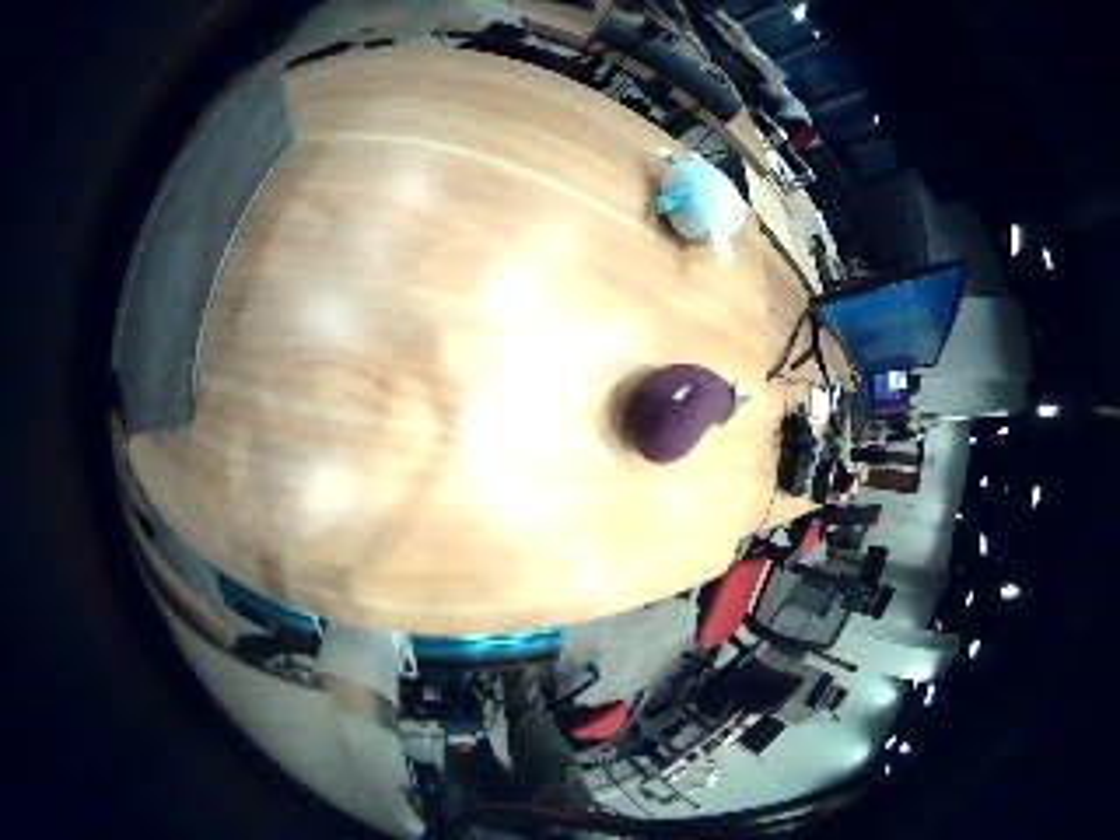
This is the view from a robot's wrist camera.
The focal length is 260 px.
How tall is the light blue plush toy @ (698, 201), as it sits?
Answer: Around 8 cm
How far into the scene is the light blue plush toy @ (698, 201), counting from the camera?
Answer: Around 25 cm
